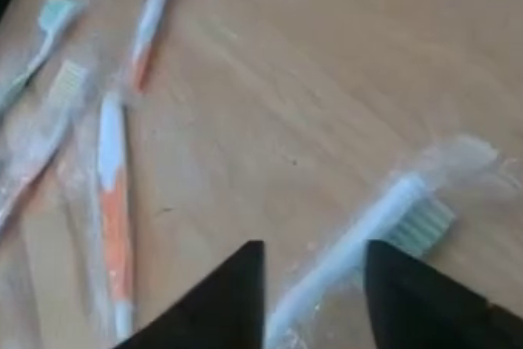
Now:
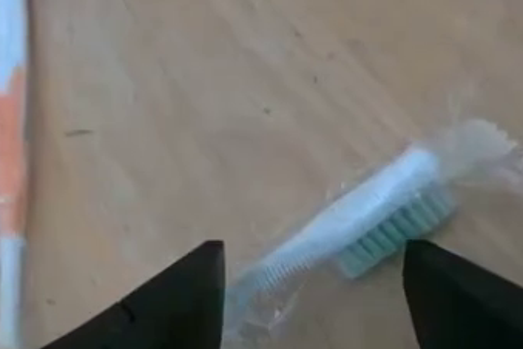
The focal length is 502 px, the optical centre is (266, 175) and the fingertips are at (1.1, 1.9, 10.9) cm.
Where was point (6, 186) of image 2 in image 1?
[117, 261]
